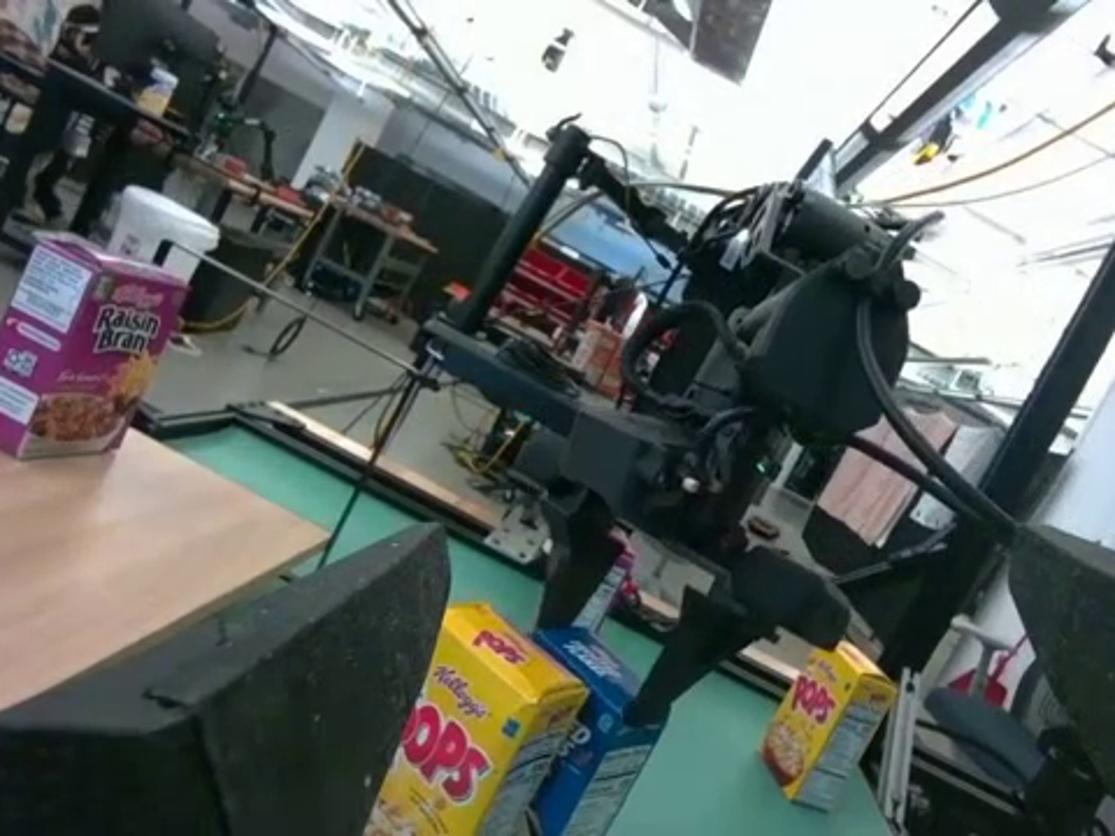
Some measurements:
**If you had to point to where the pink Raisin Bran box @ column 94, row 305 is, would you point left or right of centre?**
Left.

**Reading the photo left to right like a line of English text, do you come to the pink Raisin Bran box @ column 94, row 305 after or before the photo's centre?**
Before.

